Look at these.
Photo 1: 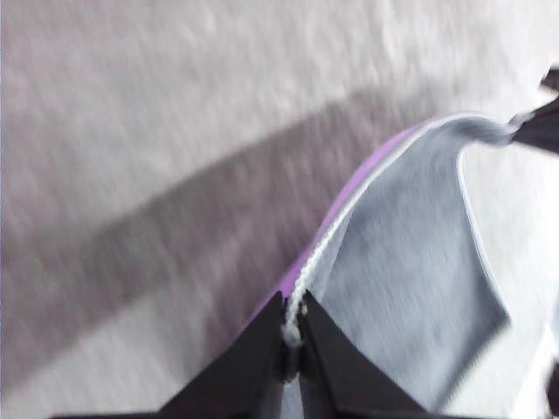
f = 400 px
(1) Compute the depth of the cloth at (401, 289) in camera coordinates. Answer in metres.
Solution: about 0.249 m
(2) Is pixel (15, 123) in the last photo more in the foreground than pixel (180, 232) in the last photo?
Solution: yes
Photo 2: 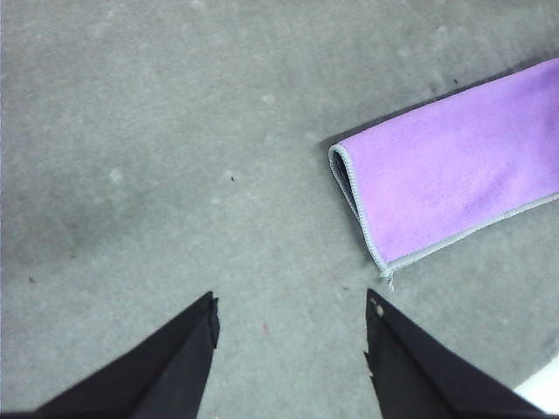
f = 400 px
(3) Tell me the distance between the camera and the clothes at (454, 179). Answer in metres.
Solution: about 0.338 m
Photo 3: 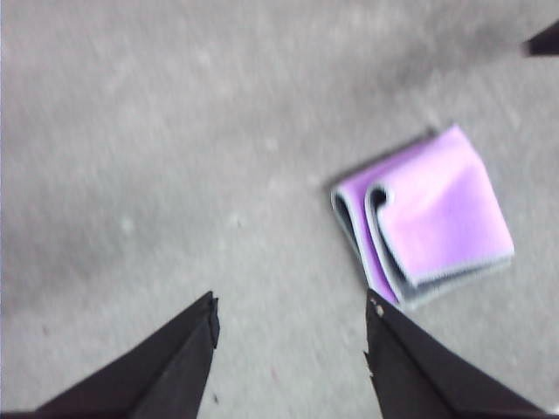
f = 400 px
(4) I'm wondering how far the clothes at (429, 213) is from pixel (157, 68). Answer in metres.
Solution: about 0.255 m
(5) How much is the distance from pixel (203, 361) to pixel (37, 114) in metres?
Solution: about 0.274 m
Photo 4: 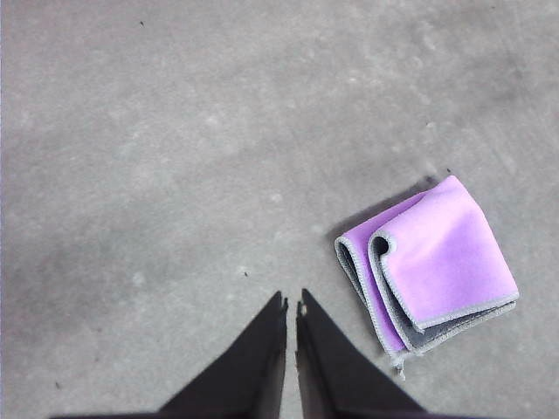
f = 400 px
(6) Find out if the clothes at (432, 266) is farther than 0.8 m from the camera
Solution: no
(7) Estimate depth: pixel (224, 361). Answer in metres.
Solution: about 0.084 m
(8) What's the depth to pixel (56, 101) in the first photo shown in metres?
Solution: about 0.122 m
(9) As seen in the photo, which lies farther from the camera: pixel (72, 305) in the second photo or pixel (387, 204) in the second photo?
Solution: pixel (387, 204) in the second photo
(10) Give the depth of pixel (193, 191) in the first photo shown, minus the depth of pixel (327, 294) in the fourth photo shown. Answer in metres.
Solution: -0.178 m
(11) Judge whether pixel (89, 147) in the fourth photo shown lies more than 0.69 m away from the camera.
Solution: no
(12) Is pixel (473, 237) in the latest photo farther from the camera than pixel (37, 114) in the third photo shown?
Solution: yes
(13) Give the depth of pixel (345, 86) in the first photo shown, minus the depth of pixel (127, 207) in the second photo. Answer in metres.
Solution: -0.064 m
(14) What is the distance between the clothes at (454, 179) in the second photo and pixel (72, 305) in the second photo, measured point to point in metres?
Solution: about 0.307 m
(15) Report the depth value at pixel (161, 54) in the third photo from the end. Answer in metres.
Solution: about 0.300 m
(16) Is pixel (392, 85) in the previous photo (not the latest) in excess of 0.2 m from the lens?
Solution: yes
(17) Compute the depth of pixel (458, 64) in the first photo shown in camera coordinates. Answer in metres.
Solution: about 0.321 m
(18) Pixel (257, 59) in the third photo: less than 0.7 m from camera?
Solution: yes
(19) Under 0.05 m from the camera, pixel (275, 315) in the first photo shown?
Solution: no
